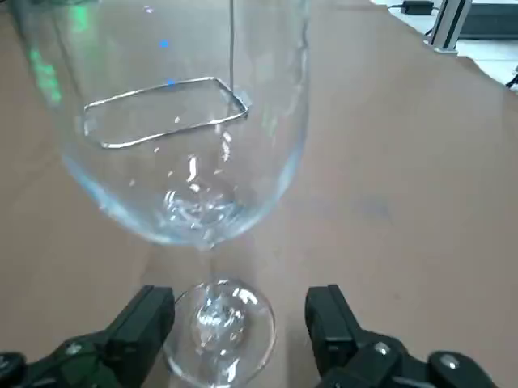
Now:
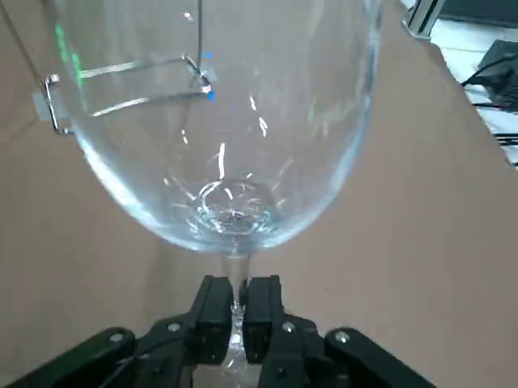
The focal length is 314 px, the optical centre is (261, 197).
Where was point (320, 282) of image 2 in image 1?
[424, 293]
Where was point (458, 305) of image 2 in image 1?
out of view
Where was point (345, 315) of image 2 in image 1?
[472, 333]
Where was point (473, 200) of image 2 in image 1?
out of view
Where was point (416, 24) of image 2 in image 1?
[440, 42]
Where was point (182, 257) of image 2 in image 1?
[246, 275]
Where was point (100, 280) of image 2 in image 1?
hidden
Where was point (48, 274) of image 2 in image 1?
[87, 304]
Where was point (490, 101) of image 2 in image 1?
out of view
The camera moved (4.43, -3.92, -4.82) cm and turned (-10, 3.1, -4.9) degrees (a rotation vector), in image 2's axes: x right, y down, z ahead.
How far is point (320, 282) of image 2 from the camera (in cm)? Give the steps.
Match in image 1: (424, 293)
Lens distortion: small
Without the rotation = (424, 293) rotated by (10, -3.1, 4.9) degrees = (391, 246)
Disparity in x = 391 - 320 = 71 px
Pixels from centre = 391 - 261 = 130 px
Depth = (focal length * move right - pixels from centre * move ahead) / disparity = (314 * 4.43 - 130 * (-4.82)) / 71 = (1391.02 - (-626.6)) / 71 = 2017.62 / 71 = 28.4 cm
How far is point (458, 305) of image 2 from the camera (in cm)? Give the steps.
Match in image 1: out of view, so can't triangulate
Depth by eye: about 27.9 cm
